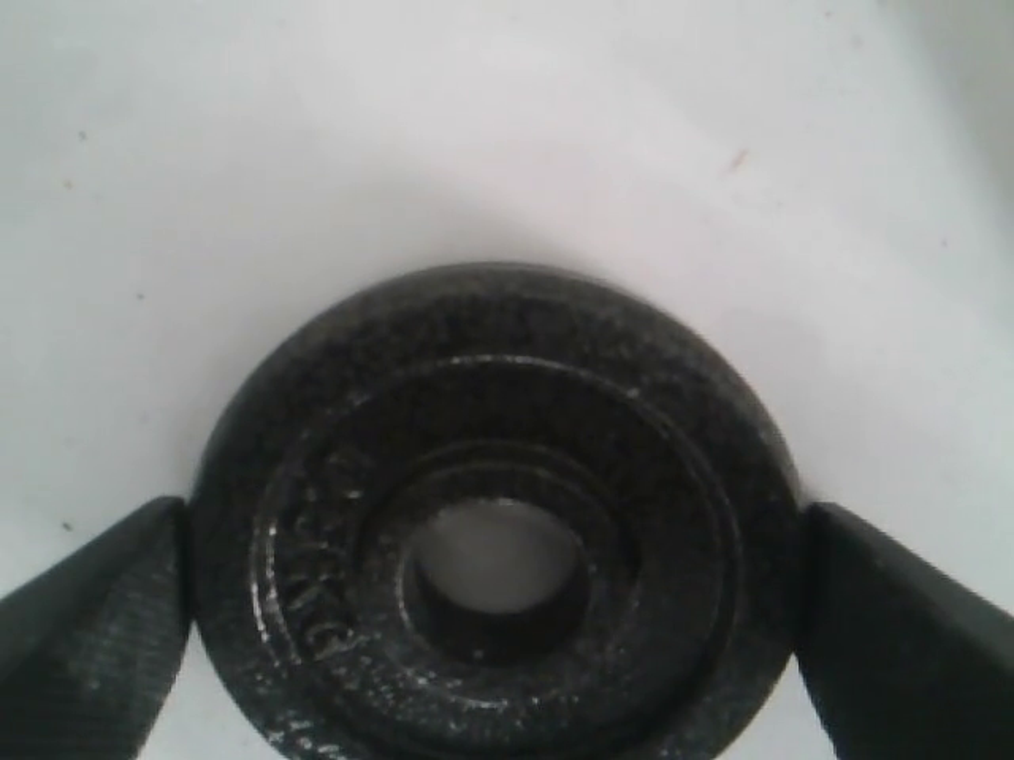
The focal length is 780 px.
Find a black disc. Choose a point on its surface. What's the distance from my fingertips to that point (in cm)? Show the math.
Where the fingertips would meet: at (500, 555), depth ≈ 12.0 cm
Black disc: at (460, 387), depth ≈ 10.5 cm
Forward = object depth - fingertip depth = 10.5 - 12.0 = -1.5 cm
Right of the fingertips ≈ -0.5 cm
Down from the fingertips ≈ -2.7 cm
Total distance = sqrt(forward^2 + right^2 + down^2) = sqrt((-1.5)^2 + (-0.5)^2 + (-2.7)^2) = 3.1 cm
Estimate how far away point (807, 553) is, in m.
0.113
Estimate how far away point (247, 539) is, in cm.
11.1
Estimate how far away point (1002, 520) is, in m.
0.122
